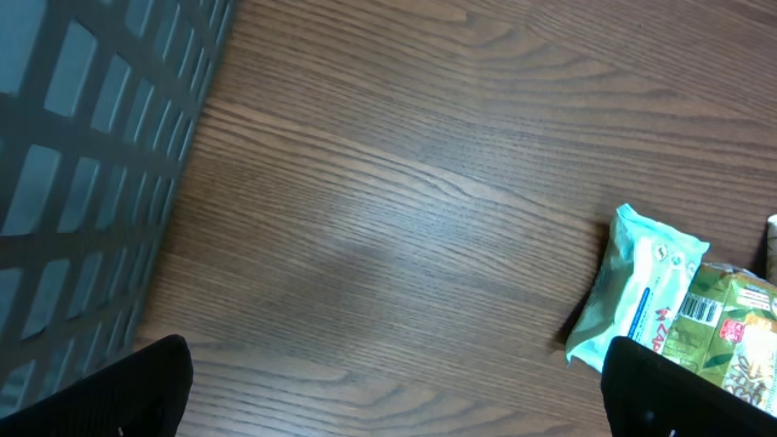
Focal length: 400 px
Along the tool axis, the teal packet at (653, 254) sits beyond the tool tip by seventeen centimetres.
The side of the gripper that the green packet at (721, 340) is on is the right.
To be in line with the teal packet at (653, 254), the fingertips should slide nineteen centimetres right.
